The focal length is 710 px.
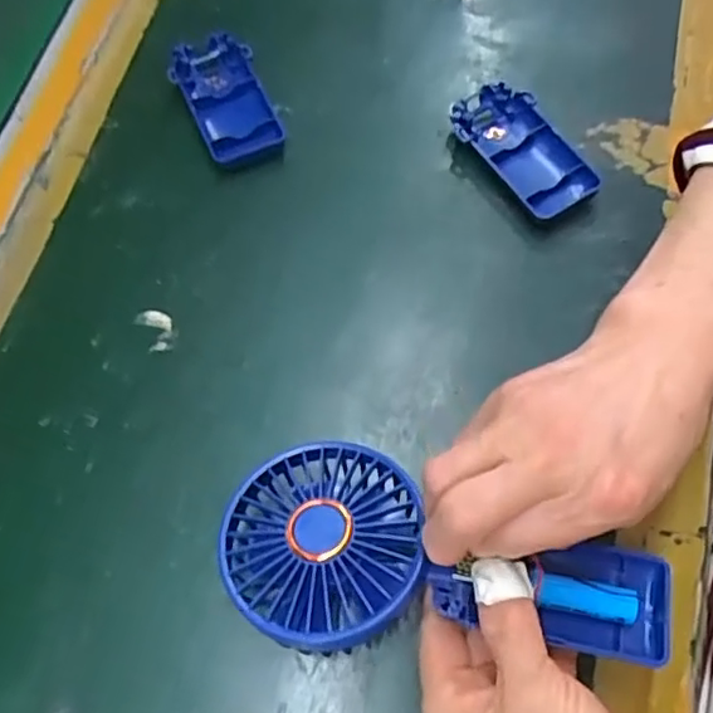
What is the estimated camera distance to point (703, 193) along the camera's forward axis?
29.9 cm

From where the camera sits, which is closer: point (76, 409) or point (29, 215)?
point (76, 409)

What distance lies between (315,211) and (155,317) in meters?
0.111

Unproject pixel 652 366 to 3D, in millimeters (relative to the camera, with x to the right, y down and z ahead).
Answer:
(109, 4, 264)

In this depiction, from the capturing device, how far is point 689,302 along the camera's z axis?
0.279 m

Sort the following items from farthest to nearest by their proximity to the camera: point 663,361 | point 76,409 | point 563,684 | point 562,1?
point 562,1
point 76,409
point 663,361
point 563,684

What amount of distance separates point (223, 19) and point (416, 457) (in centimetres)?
33.4

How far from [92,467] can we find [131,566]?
0.056m

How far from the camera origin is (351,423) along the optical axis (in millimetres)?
363

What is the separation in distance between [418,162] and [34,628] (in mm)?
330

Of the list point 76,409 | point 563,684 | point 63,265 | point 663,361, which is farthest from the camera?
point 63,265

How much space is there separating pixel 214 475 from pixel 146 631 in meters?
0.078

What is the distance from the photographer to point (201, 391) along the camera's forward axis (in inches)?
14.63

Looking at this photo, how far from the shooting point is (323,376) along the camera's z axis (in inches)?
14.80

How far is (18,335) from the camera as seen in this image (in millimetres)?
389

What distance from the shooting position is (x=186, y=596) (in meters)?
0.327

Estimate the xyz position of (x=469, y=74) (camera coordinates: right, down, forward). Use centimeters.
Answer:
(7.1, -17.8, 46.4)

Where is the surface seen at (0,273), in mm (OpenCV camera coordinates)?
(-200, -46, 402)

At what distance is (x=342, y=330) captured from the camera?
0.392 metres

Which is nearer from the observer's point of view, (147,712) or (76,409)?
(147,712)

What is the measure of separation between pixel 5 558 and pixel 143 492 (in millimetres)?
71

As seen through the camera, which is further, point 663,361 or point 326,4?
point 326,4

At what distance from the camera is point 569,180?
0.413m
